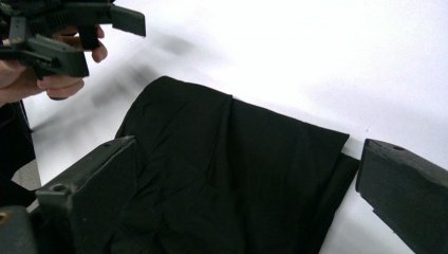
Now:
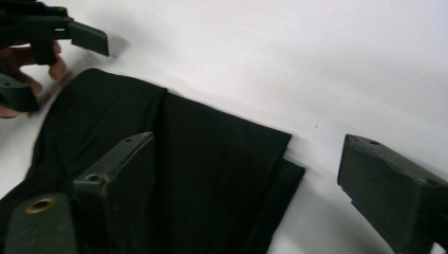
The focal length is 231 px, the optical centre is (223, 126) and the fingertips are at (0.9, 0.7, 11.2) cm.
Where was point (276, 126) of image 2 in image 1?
[332, 129]
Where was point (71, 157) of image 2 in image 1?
[151, 146]
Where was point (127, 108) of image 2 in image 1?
[196, 109]
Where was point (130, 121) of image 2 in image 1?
[201, 121]
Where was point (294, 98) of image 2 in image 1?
[347, 108]
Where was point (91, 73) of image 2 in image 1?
[164, 80]
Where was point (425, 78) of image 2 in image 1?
out of view
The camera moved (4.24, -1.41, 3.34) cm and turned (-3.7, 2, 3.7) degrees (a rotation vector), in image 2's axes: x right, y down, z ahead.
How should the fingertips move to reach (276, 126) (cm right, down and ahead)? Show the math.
Same point in image 1: (332, 129)
Lens distortion: small
With the camera's turn undone = (332, 129) rotated by (3.7, -2, -3.7) degrees = (322, 107)
Shift in x = 322 - 276 = 46 px
Pixels from centre = 322 - 223 = 99 px
Depth = (focal length · move right - pixels from centre · move ahead) / shift = (231 · 4.24 - 99 · 3.34) / 46 = (979.44 - 330.66) / 46 = 648.78 / 46 = 14.1 cm
Right of the camera = (x - centre x) · depth / focal length = (276 - 223) · 14.1 / 231 = 3.2 cm
Down from the camera = (y - centre y) · depth / focal length = (126 - 126) · 14.1 / 231 = 0.0 cm
Offset = (right, down, depth) - fingertips = (3.2, 0.0, 14.1) - (0.9, 0.7, 11.2) = (2.3, -0.7, 2.9) cm
Would closing now pinch that exact spot? no
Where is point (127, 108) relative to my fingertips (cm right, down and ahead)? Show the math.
Same point in image 1: (196, 109)
Lens distortion: small
With the camera's turn undone = (196, 109) rotated by (3.7, -2, -3.7) degrees = (186, 96)
Shift in x = 186 - 127 = 59 px
Pixels from centre = 186 - 223 = -37 px
Depth = (focal length · move right - pixels from centre · move ahead) / shift = (231 · 4.24 - (-37) · 3.34) / 59 = (979.44 - (-123.58)) / 59 = 1103.02 / 59 = 18.7 cm
Right of the camera = (x - centre x) · depth / focal length = (127 - 223) · 18.7 / 231 = -7.8 cm
Down from the camera = (y - centre y) · depth / focal length = (108 - 126) · 18.7 / 231 = -1.5 cm
Offset = (right, down, depth) - fingertips = (-7.8, -1.5, 18.7) - (0.9, 0.7, 11.2) = (-8.7, -2.2, 7.5) cm
Would closing now pinch that exact spot? no
